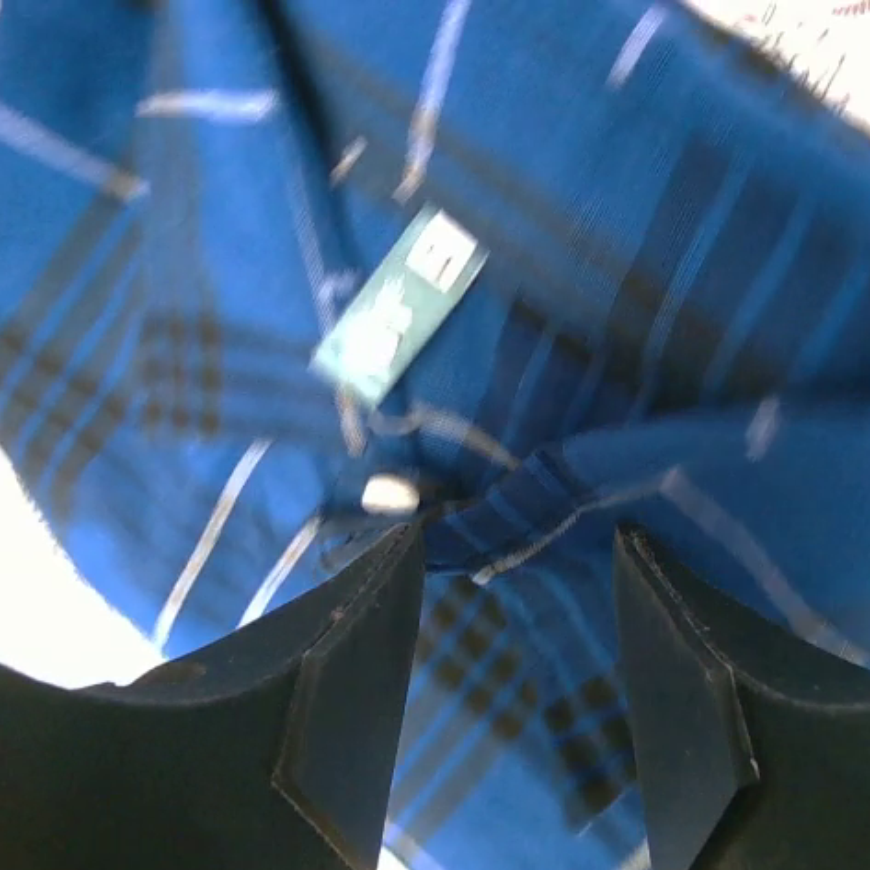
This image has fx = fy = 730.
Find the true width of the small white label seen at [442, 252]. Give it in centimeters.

1.1 cm

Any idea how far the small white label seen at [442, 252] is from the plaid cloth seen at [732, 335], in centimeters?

5.6 cm

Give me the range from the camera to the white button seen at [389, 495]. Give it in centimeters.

15.7 cm

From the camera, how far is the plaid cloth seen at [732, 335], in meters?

0.129 m

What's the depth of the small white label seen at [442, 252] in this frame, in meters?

0.138 m

